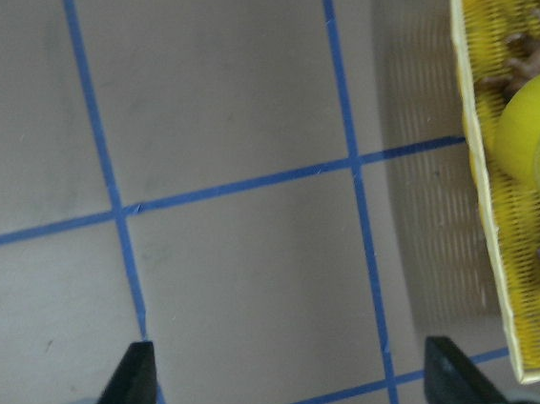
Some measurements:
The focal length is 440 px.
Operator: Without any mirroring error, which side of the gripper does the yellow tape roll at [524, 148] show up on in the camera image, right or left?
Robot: right
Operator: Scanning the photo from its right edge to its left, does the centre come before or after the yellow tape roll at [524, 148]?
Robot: after
